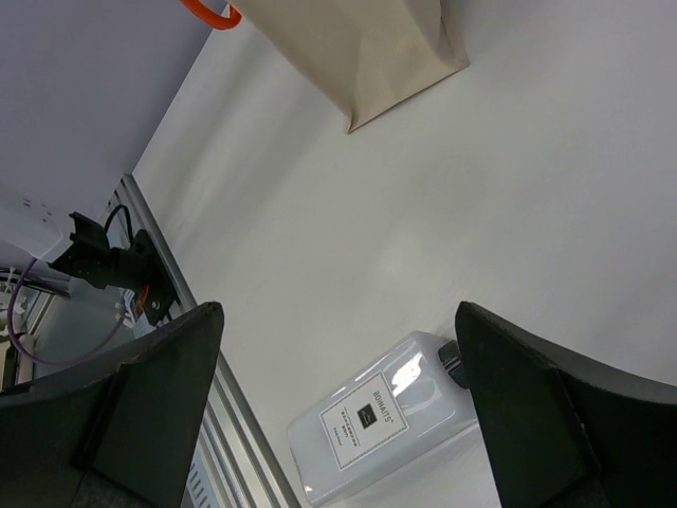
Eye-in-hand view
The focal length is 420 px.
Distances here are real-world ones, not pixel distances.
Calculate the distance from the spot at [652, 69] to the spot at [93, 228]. The direct distance between the spot at [652, 69] and the spot at [93, 228] works out to 26.7 in.
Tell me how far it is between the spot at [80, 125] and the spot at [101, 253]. The 3D distance between the spot at [80, 125] and the spot at [101, 253] comes to 13.7 in.
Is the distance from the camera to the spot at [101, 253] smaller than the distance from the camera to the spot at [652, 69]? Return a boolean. false
